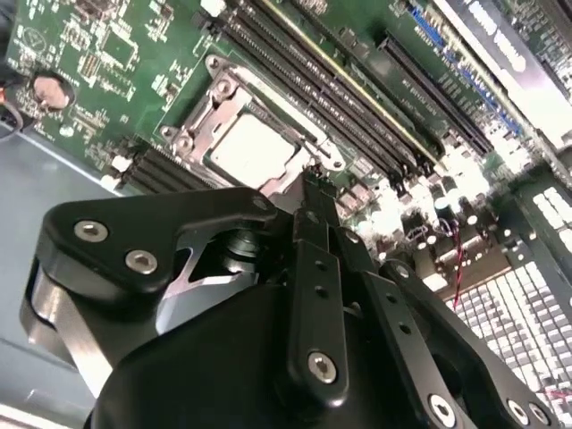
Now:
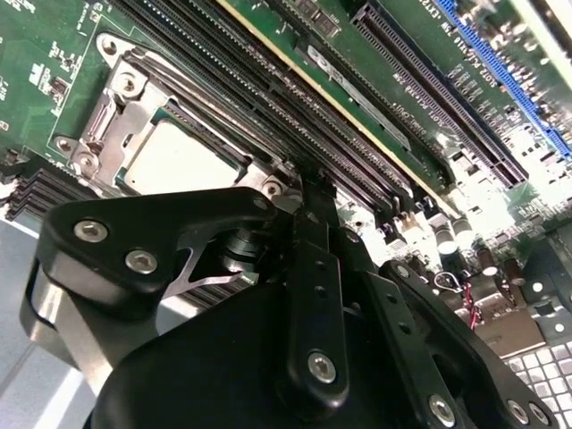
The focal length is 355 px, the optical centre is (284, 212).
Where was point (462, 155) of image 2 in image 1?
[449, 134]
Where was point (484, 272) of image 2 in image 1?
[468, 220]
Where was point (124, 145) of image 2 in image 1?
[214, 131]
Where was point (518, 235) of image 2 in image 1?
[492, 194]
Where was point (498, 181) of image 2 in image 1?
[474, 153]
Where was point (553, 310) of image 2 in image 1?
[516, 244]
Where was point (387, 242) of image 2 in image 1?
[399, 197]
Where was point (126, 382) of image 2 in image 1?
on the gripper
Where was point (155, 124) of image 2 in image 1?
[239, 116]
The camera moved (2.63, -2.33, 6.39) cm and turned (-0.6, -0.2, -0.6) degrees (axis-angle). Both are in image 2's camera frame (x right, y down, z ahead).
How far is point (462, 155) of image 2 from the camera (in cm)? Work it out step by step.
In image 1: (449, 134)
Lens distortion: small
Corrected for the turn = (449, 134) rotated by (0.6, 0.2, 0.6) degrees = (452, 132)
Shift in y = 132 - 155 = -23 px
Pixels from centre = 132 - 212 = -80 px
Depth = (focal length * move down - pixels from centre * move ahead) / shift = (355 * (-2.33) - (-80) * 6.39) / (-23) = (-827.15 - (-511.2)) / (-23) = -315.95 / (-23) = 13.7 cm
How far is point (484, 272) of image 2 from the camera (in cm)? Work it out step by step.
In image 1: (468, 220)
Lens distortion: small
Corrected for the turn = (468, 220) rotated by (0.6, 0.2, 0.6) degrees = (469, 218)
Shift in y = 218 - 272 = -54 px
Pixels from centre = 218 - 212 = 6 px
Depth = (focal length * move down - pixels from centre * move ahead) / shift = (355 * (-2.33) - 6 * 6.39) / (-54) = (-827.15 - 38.34) / (-54) = -865.49 / (-54) = 16.0 cm
